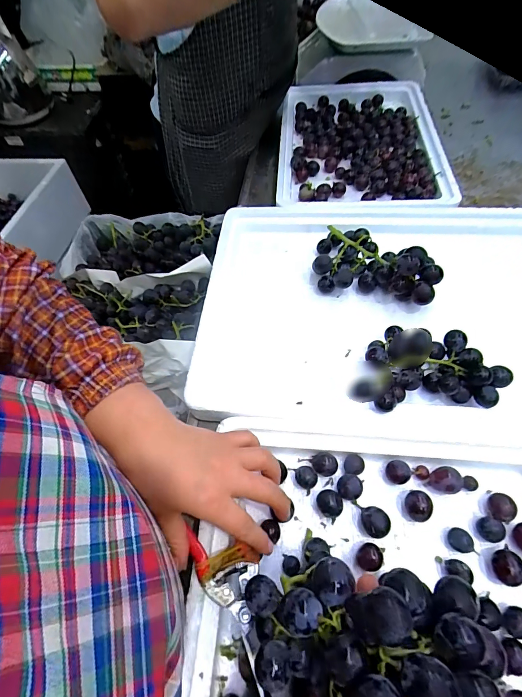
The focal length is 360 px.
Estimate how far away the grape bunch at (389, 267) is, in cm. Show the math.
Edge pixels: (313, 260), (443, 275)
Real size ≈ 18.7 cm
Size in the image = √((443 - 313)² + (275 - 260)²) = 131 px
Distance from the camera = focal length · real size / size in the image = 360 · 18.7 / 131 = 51.4 cm
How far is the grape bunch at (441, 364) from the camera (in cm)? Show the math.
Edge pixels: (360, 376), (510, 383)
Real size ≈ 17.7 cm
Size in the image = √((510 - 360)² + (383 - 376)²) = 150 px
Distance from the camera = focal length · real size / size in the image = 360 · 17.7 / 150 = 42.5 cm
